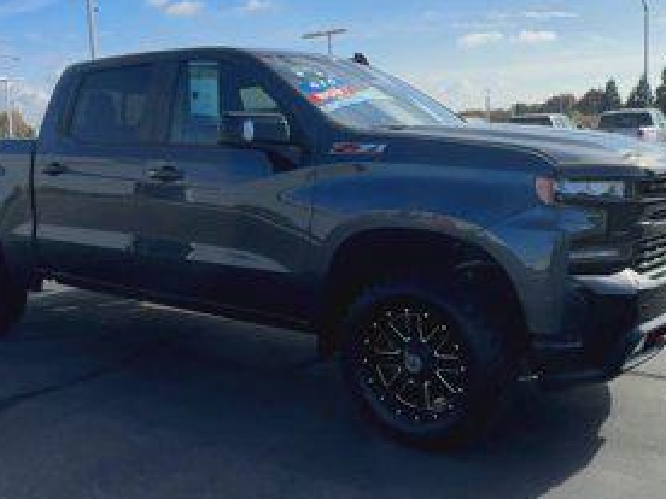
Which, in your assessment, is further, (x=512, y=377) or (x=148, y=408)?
(x=148, y=408)

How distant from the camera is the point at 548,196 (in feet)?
11.7

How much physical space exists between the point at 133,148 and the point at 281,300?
154 cm

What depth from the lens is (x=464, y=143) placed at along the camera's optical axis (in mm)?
3832

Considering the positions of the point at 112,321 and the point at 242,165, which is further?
the point at 112,321

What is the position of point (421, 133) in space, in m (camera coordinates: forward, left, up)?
(4.07, -0.44, 0.57)

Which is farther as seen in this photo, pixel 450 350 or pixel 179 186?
pixel 179 186

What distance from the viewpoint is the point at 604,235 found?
3667 mm

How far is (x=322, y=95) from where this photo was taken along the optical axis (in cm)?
456

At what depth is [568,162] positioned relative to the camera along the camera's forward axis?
3.58 meters

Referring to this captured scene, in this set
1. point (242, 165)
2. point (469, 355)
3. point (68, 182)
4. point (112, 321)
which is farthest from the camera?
point (112, 321)

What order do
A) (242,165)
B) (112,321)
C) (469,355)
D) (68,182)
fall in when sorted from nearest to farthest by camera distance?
1. (469,355)
2. (242,165)
3. (68,182)
4. (112,321)

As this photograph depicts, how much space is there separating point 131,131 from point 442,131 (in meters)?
2.22

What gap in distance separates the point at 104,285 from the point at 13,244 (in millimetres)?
1072

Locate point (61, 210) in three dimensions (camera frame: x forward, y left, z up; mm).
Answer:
(5805, 1914, 273)

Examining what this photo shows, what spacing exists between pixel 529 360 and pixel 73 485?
7.17 feet

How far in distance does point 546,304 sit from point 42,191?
12.8ft

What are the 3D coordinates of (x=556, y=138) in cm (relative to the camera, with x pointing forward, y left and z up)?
(403, -109, 54)

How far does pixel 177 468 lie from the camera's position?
13.0ft

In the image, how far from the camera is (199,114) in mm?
4968

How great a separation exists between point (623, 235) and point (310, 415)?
6.50ft

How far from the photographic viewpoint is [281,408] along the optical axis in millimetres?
4777

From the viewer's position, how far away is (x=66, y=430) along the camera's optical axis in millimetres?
4525
